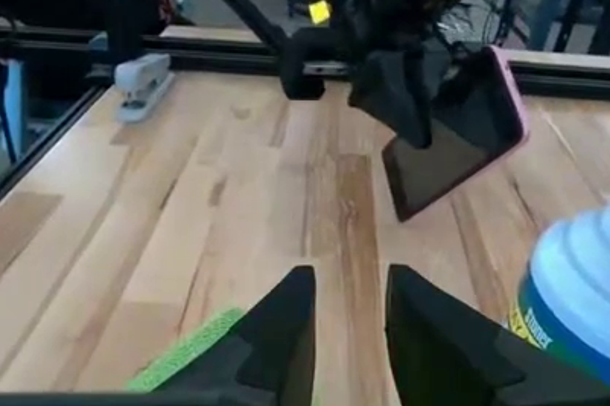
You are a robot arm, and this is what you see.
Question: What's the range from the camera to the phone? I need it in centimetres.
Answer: 32.1 centimetres.

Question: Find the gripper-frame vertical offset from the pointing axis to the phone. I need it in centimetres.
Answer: Up: 0.5 centimetres.

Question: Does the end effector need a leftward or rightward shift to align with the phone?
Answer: Right.

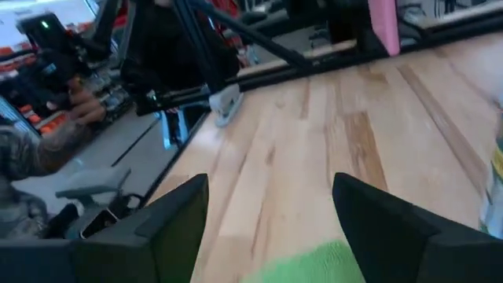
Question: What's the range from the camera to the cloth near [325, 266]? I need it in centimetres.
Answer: 21.4 centimetres.

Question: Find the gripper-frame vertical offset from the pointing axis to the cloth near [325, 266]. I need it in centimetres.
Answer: Down: 11.7 centimetres.

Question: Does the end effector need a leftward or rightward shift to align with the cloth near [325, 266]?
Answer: Right.

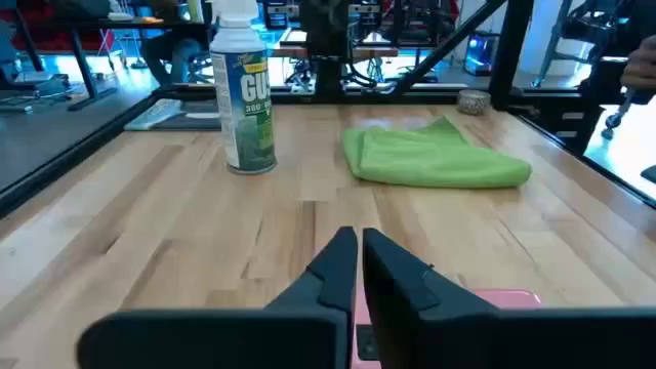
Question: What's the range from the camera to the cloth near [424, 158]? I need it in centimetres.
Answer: 46.1 centimetres.

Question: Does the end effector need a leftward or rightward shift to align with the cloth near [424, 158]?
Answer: Right.

